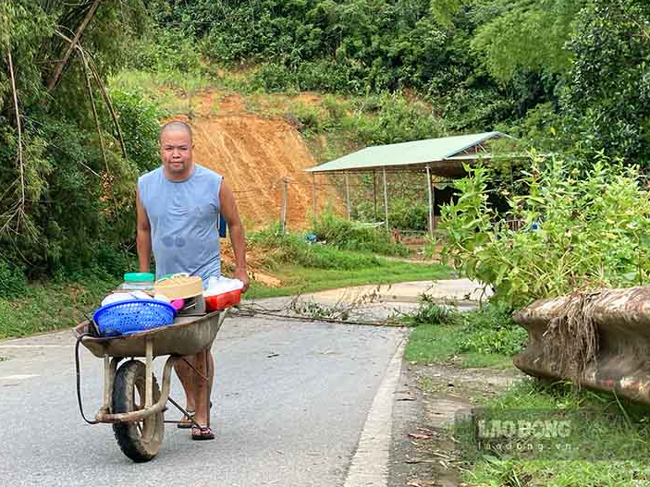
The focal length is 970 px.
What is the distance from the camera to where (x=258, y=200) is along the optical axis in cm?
4621

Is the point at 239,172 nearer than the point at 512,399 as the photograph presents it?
No

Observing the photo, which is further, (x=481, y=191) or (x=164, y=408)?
(x=481, y=191)

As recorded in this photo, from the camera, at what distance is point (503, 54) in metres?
24.6

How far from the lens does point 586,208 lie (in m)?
8.46

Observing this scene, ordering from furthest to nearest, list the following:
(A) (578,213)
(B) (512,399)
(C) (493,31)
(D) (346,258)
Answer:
(D) (346,258), (C) (493,31), (A) (578,213), (B) (512,399)

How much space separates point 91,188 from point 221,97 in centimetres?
3356

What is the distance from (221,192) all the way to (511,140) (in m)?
15.2

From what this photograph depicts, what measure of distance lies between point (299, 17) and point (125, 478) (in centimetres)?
5365

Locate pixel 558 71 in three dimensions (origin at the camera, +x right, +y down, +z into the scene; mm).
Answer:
(5844, -4313, 24452)

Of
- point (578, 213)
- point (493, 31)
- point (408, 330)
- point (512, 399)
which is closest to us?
point (512, 399)

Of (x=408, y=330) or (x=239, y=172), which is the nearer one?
(x=408, y=330)

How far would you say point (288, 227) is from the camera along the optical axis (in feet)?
140

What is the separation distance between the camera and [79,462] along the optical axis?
5.83m

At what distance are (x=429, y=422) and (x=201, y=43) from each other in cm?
4945

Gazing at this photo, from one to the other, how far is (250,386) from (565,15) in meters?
14.7

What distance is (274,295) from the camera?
77.1 ft

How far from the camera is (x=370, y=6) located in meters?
57.7

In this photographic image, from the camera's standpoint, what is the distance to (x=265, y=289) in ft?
80.2

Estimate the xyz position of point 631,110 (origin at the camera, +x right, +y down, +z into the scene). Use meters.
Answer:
(4.79, -2.08, 15.21)

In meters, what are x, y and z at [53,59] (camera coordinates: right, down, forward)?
(-5.37, -3.64, 19.16)

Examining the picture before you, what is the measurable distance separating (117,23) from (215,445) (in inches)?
608

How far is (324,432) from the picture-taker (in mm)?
6908
